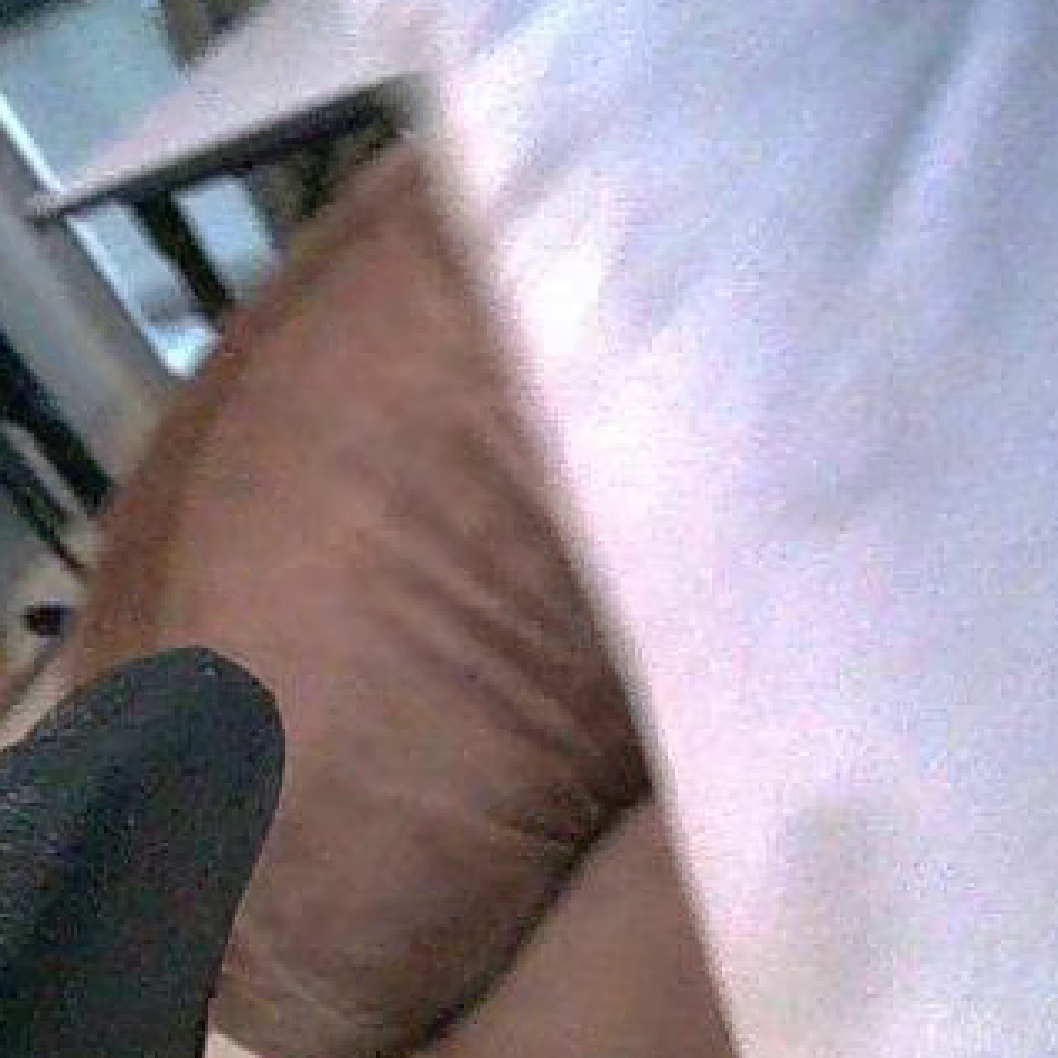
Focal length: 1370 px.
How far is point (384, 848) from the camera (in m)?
0.664
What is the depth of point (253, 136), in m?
0.896
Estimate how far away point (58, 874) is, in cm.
6.9
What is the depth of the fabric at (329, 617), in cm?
71.1
